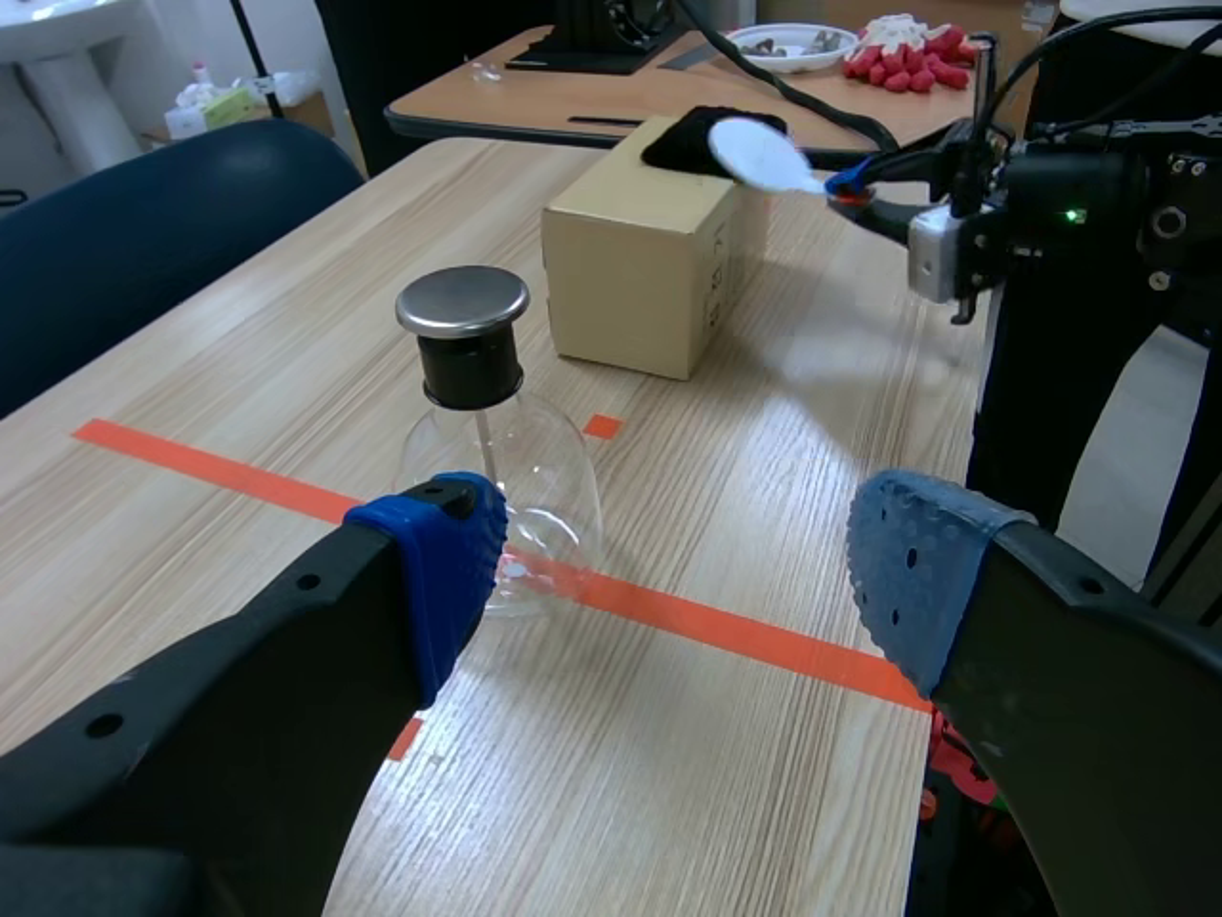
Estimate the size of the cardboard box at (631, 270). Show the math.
True size ~ 13.4 cm
Edge pixels: (577, 356), (692, 175)
Size in pixels = sqrt((692 - 577)**2 + (356 - 175)**2) = 214 px
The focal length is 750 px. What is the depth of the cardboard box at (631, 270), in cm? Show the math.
Distance = focal length * true size / size in pixels = 750 * 13.4 / 214 = 47.0 cm
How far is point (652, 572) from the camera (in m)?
0.374
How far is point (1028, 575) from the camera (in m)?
0.089
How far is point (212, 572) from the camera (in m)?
0.387
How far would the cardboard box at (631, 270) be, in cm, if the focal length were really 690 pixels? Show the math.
Distance = focal length * true size / size in pixels = 690 * 13.4 / 214 = 43.2 cm
